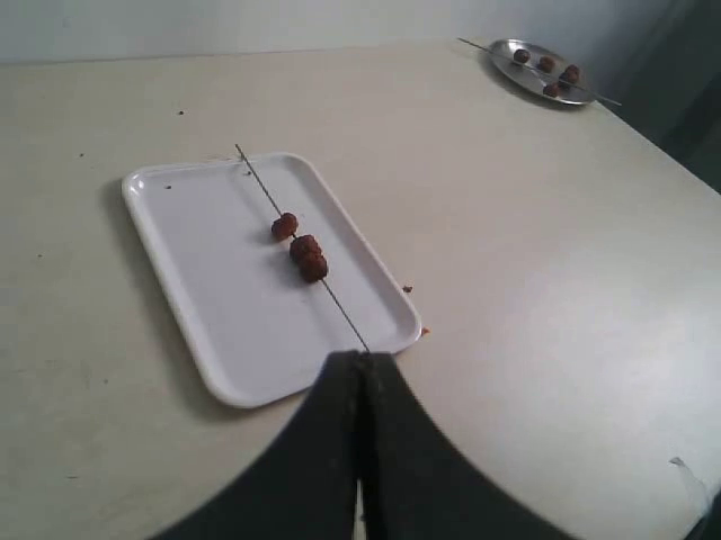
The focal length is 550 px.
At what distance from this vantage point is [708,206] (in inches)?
31.71

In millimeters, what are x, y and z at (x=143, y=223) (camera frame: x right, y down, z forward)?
(-183, -18, 476)

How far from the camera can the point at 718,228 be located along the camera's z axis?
2.524 ft

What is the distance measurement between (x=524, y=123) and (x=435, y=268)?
37.8 cm

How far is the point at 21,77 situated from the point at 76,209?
20.1 centimetres

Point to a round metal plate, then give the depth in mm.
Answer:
(546, 73), 973 mm

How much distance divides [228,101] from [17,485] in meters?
0.448

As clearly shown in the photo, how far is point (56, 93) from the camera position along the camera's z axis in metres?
0.570

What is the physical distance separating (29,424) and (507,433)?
34.0 centimetres

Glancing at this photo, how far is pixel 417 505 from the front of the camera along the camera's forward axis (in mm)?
65

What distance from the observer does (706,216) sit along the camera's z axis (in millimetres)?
783

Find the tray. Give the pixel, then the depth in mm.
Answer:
(215,271), 472 mm

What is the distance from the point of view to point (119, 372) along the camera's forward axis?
0.389 metres

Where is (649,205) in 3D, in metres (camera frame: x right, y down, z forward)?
(0.395, -0.054, 0.760)

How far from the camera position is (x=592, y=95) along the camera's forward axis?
950mm

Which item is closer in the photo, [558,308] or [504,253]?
[558,308]

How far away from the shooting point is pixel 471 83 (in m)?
0.866

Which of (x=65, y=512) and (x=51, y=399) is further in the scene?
(x=51, y=399)

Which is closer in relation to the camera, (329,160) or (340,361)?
(340,361)
